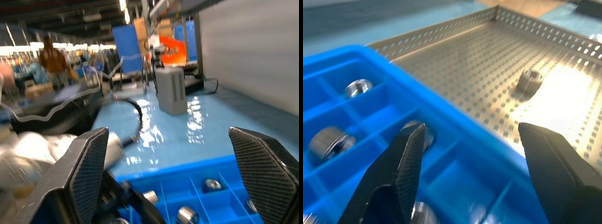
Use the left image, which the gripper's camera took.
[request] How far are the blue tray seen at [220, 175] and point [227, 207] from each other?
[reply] 2 inches.
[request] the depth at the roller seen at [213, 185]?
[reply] 12 inches.
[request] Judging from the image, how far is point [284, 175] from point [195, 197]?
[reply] 10 inches.
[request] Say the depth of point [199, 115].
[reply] 27 inches.
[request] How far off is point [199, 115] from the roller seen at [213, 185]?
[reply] 16 inches.
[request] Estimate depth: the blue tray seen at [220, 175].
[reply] 12 inches.
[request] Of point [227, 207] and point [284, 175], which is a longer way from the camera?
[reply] Point [227, 207].
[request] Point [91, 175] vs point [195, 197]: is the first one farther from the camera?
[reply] No.
